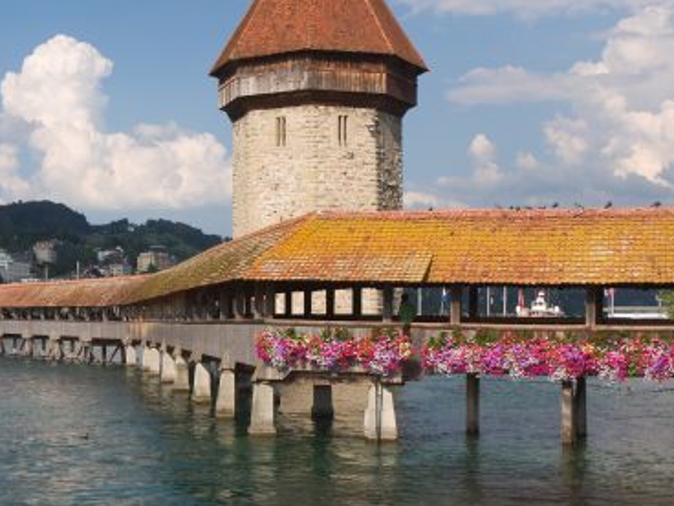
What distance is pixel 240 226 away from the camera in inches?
2147

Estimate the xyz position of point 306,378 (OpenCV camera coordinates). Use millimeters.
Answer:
(-637, 2624, 26851)

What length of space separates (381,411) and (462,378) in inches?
1027

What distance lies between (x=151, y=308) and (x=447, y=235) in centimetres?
2828

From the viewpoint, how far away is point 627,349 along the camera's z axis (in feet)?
83.1

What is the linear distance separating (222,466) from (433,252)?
623 centimetres

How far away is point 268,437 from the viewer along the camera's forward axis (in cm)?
2922

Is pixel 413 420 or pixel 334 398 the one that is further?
pixel 334 398

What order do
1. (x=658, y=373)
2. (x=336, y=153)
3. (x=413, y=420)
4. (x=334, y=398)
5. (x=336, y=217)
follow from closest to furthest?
1. (x=658, y=373)
2. (x=336, y=217)
3. (x=413, y=420)
4. (x=334, y=398)
5. (x=336, y=153)

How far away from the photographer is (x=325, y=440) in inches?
1150

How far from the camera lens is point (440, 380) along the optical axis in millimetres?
54569

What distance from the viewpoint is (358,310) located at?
3960 centimetres

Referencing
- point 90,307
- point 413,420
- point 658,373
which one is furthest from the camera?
point 90,307

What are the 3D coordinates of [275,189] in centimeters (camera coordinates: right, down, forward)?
(-253, -261, 5261)

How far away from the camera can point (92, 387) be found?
159ft

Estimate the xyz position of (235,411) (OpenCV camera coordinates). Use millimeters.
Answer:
(-2817, 4385, 35427)

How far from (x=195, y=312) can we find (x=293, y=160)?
12.9m

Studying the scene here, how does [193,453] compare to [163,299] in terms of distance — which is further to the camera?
[163,299]

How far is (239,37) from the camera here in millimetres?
54720

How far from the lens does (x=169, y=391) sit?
45.1 m

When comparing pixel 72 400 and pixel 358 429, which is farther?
pixel 72 400

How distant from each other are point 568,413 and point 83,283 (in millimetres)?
46392

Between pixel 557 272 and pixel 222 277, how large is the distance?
7.63m
